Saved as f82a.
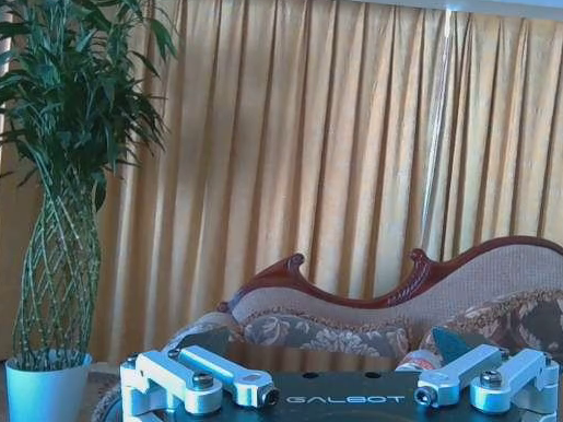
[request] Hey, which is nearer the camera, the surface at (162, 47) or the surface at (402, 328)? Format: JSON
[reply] {"result": "surface at (402, 328)"}
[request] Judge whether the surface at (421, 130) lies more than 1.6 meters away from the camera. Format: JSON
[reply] {"result": true}
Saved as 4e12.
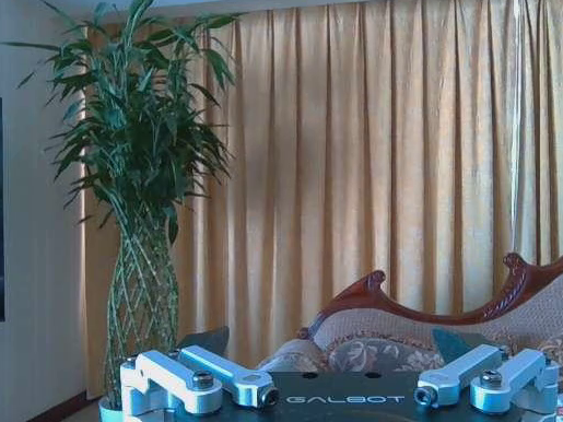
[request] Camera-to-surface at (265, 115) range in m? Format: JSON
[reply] {"result_m": 2.57}
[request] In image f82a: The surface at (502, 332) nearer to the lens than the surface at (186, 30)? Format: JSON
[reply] {"result": true}
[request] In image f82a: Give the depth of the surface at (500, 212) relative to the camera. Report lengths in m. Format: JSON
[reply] {"result_m": 2.51}
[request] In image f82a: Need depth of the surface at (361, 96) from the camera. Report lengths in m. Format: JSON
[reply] {"result_m": 2.56}
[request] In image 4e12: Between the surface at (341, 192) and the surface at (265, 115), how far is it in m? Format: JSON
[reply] {"result_m": 0.64}
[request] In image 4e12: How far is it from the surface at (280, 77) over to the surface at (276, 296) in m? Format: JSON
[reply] {"result_m": 1.28}
